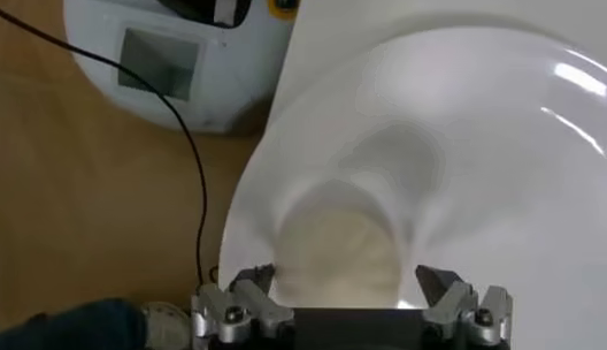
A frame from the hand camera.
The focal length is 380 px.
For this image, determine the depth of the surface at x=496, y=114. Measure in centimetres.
24.5 centimetres.
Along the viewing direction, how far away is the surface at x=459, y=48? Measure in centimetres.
That's 23.7 centimetres.
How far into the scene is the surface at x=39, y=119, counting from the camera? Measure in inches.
About 43.8 inches.
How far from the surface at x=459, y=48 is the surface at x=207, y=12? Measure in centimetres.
I get 67.8 centimetres.
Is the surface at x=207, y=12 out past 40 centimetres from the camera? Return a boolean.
True
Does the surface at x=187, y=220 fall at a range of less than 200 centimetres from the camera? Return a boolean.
True
